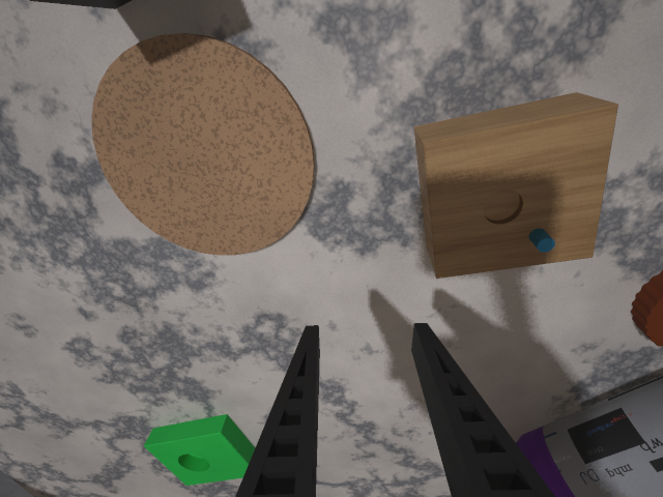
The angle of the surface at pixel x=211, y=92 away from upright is 90°.
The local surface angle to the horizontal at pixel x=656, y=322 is 0°.
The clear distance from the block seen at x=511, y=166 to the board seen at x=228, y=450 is 19.2 cm.
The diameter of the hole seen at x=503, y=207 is 1.4 cm.
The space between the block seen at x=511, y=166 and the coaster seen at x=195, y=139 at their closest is 4.3 cm.
